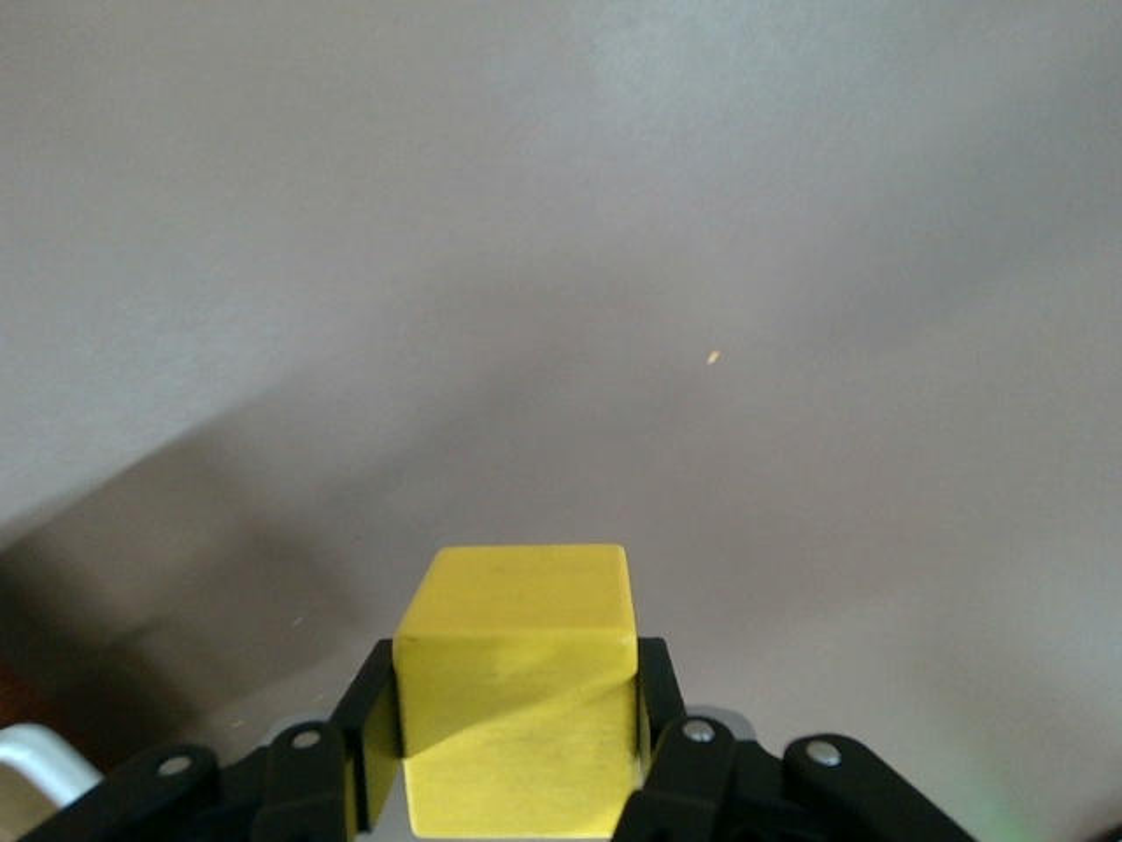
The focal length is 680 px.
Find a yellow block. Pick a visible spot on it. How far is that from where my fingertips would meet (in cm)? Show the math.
Where the fingertips would meet: pixel (520, 671), depth ≈ 16.4 cm
Yellow block: pixel (519, 674), depth ≈ 13.7 cm
Ahead = object depth - fingertip depth = 13.7 - 16.4 = -2.7 cm
Right of the fingertips ≈ 0.2 cm
Down from the fingertips ≈ -0.9 cm
Total distance = sqrt(ahead^2 + right^2 + down^2) = sqrt((-2.7)^2 + 0.2^2 + (-0.9)^2) = 2.9 cm
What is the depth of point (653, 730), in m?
0.120
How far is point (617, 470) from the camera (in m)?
0.397
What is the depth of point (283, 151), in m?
0.342
